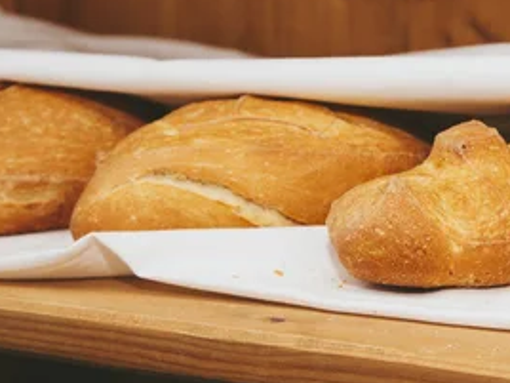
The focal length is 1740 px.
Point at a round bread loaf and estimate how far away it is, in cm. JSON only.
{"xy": [238, 168], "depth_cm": 111.8}
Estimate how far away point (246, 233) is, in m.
1.098
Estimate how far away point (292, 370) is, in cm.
95.6
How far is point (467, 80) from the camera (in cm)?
113.9
